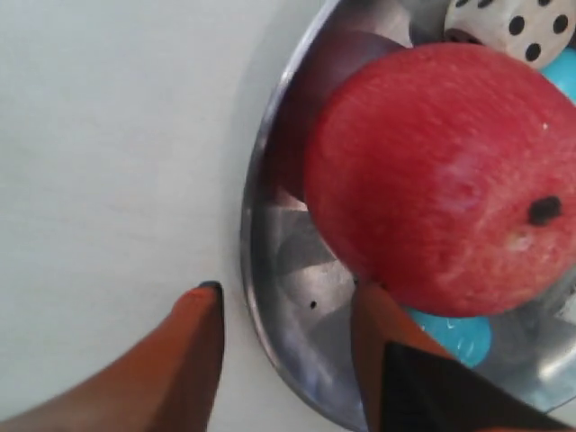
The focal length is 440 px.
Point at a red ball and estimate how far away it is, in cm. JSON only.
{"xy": [441, 172], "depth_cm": 10.6}
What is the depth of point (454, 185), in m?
0.106
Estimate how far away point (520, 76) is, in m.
0.111
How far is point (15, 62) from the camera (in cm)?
12.7
